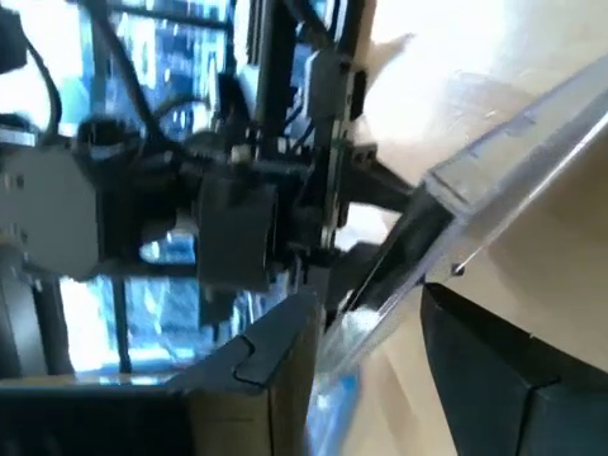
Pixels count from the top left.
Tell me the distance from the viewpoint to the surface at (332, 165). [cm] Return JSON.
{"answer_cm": 22}
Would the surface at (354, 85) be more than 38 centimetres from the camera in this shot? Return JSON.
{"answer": false}
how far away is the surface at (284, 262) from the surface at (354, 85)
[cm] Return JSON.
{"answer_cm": 10}
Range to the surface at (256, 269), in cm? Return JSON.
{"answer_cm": 20}
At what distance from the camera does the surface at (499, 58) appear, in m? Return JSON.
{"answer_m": 0.23}
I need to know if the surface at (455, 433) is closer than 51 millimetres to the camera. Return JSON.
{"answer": false}
